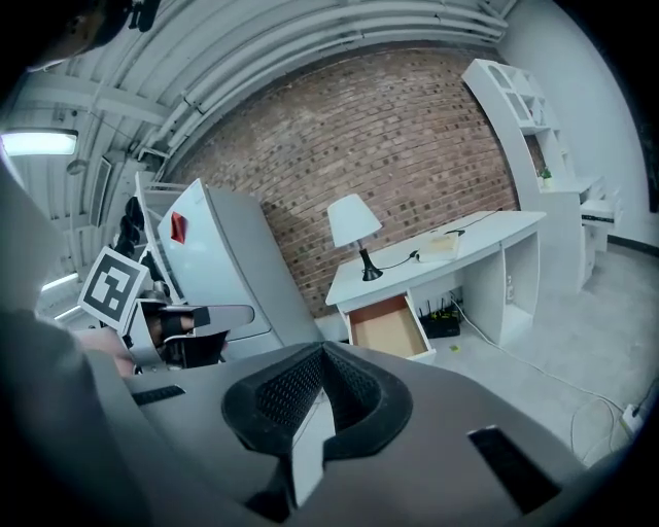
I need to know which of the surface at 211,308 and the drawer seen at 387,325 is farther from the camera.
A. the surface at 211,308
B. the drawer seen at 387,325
B.
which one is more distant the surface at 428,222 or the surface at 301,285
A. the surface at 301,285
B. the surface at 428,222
A.
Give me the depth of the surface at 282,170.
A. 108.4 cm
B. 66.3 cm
A.
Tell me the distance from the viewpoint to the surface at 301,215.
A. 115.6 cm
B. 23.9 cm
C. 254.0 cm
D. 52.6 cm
A.
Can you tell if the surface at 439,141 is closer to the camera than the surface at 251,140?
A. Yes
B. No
A.
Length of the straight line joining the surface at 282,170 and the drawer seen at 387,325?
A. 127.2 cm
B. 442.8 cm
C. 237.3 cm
A.
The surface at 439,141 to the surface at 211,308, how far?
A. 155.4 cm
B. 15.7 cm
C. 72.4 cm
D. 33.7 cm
A.
